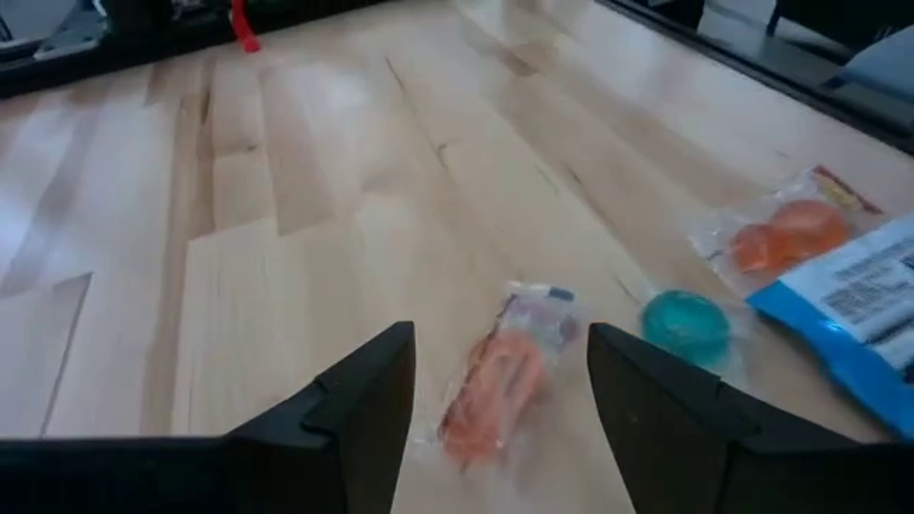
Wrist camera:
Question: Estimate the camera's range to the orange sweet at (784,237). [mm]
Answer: 172

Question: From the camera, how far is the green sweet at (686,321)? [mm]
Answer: 148

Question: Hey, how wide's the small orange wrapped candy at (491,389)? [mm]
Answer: 27

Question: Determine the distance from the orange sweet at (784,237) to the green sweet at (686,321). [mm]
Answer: 61

